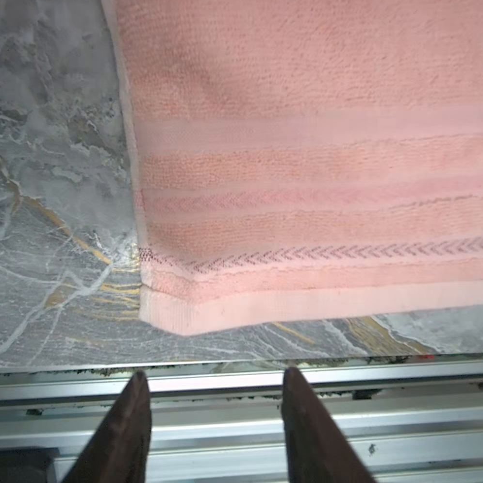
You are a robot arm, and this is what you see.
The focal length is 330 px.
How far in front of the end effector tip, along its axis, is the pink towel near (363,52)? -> 9.0 centimeters
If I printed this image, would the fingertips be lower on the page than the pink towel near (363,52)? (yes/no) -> Yes
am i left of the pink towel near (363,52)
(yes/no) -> Yes
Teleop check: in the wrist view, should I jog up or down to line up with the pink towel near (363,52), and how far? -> 7.8 centimeters up
